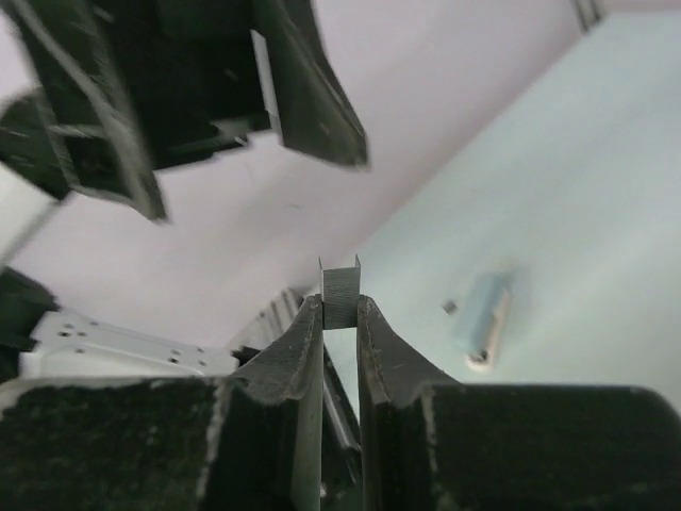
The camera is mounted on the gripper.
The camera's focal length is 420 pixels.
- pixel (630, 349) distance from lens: 36.5 cm
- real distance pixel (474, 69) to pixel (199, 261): 56.0 cm
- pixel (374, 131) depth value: 68.5 cm
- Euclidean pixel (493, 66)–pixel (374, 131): 22.9 cm
